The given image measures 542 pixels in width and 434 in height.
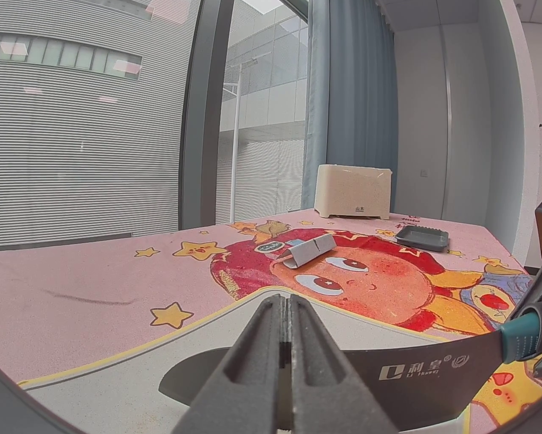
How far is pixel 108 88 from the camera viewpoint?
55.6cm

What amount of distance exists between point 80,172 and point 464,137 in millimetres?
3189

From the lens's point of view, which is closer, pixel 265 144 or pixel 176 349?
pixel 176 349

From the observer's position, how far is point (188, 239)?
0.386 metres

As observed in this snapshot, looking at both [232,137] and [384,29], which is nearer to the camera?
[232,137]

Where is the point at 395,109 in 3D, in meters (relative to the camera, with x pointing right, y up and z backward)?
(1.526, 1.270, -2.273)

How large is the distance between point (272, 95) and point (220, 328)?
46.85 inches

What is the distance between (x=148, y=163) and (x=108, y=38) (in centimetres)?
46.6

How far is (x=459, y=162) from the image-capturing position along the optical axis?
1991 millimetres

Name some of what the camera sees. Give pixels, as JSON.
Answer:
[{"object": "knife", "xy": [415, 381]}]

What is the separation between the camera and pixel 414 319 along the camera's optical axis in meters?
0.184

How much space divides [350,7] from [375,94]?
85.0cm

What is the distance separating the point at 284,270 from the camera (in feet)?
0.974

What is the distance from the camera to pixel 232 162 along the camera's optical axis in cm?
100.1

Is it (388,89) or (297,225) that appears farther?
(388,89)

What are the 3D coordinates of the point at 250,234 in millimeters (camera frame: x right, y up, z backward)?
(-40, -36, -447)

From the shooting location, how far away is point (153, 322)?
0.552ft

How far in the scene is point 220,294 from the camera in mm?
226
